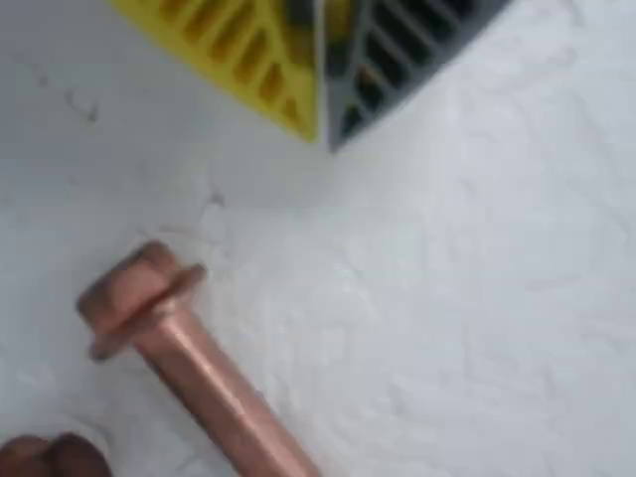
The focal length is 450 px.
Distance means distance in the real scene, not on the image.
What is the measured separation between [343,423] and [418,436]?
24 mm

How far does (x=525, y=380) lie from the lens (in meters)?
0.144

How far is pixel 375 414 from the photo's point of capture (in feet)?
0.472

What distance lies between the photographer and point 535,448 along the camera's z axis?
14.0 cm

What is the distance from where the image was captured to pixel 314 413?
14.5 centimetres

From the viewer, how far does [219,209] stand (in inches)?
6.25

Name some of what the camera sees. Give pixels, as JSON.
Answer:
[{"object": "cropped bolt", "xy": [188, 369]}]

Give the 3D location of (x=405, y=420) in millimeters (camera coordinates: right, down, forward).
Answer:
(31, 59, 143)

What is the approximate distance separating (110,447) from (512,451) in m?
0.126

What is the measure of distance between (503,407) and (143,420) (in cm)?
11.5

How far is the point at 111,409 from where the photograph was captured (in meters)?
0.148

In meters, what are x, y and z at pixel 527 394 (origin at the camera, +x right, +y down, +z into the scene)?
(0.069, 0.051, 0.143)

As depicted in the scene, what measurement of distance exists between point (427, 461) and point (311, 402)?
0.040 meters

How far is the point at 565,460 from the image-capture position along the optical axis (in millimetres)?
139

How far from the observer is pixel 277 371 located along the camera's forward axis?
148mm
